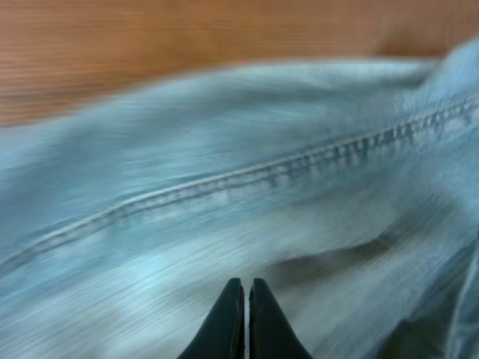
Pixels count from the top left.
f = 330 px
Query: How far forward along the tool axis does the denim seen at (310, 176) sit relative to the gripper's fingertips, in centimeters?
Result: Around 8.7 centimeters.
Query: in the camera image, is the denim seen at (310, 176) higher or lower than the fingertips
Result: Higher.
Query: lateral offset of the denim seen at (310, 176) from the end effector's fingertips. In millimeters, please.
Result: 33 millimeters to the right.
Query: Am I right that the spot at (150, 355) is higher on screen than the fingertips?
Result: No.
